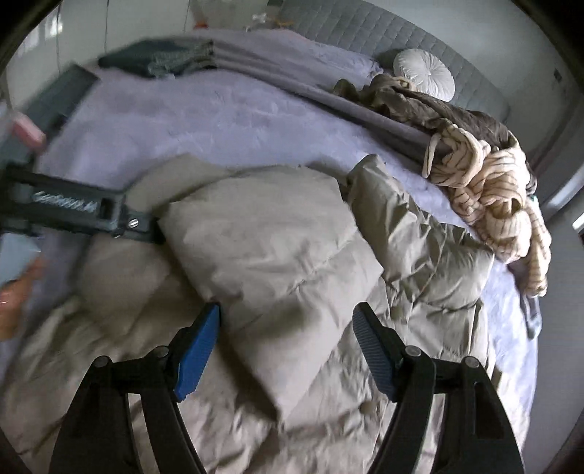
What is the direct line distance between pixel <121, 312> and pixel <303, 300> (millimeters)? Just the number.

131

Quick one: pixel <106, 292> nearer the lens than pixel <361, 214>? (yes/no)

Yes.

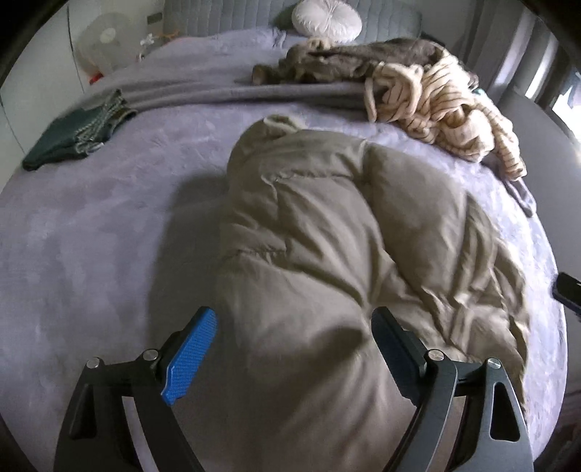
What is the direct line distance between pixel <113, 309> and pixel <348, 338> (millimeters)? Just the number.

238

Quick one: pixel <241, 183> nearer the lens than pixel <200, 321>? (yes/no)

No.

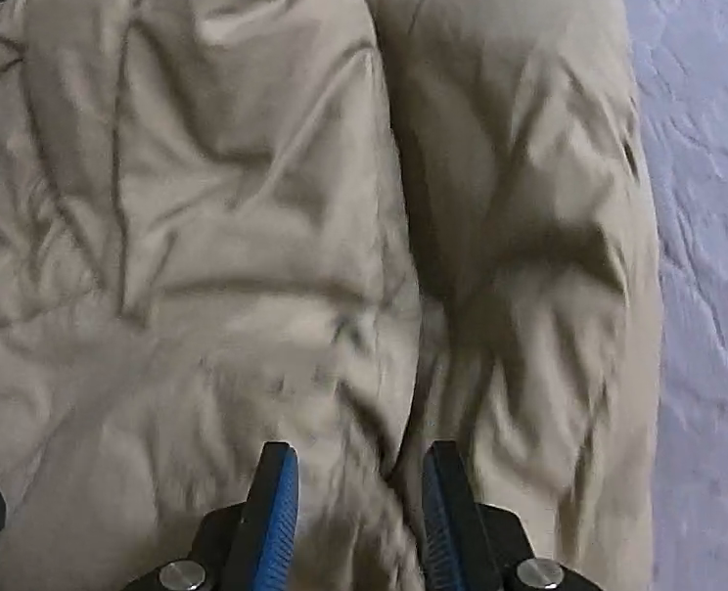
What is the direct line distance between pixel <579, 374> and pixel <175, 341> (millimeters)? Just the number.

105

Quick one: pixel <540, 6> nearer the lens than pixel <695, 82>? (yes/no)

Yes.

